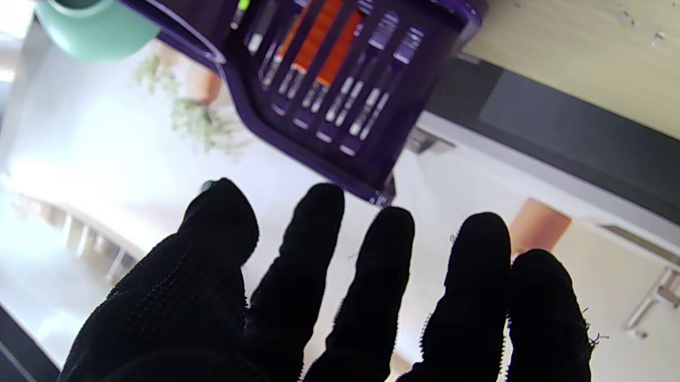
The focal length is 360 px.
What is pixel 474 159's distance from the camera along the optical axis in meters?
0.647

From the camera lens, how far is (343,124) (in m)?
0.270

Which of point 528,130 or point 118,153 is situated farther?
point 118,153

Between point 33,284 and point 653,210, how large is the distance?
1457mm

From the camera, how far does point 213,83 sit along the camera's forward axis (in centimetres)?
83.3

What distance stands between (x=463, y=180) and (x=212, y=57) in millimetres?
516

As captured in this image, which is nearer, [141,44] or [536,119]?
[141,44]

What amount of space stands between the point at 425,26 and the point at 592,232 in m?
0.461

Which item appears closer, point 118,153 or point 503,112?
point 503,112

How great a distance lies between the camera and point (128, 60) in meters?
0.856

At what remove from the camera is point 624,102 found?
44.6 cm

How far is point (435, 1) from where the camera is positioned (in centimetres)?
25.8

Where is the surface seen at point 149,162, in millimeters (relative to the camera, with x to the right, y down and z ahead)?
(-475, -71, 880)

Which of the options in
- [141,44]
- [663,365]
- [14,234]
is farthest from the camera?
[14,234]

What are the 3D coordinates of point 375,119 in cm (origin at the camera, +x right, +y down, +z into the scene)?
(2.5, -5.1, 26.8)

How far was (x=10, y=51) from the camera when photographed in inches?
83.30

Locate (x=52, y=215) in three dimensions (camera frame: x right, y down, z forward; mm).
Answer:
(-808, 69, 965)

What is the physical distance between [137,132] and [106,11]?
26.55 inches

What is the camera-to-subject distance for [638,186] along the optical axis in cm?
52.1

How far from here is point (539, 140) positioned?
23.27 inches

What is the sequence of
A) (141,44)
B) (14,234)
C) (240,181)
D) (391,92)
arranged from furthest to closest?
(14,234) > (240,181) > (141,44) > (391,92)

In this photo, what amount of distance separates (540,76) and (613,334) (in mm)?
384

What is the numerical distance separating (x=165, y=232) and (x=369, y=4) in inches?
32.03
